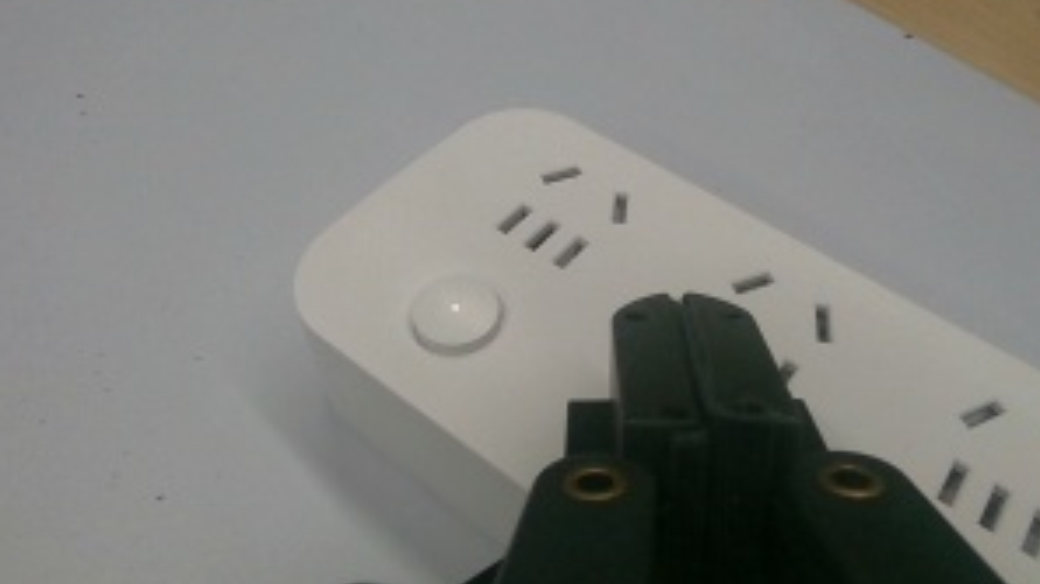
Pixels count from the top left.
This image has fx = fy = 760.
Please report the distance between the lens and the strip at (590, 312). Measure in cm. Approx. 12.6 centimeters
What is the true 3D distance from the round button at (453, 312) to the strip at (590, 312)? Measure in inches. Approx. 0.9 inches
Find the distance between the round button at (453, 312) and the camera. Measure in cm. Approx. 12.3 centimeters
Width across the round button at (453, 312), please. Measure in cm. Approx. 1.5 centimeters
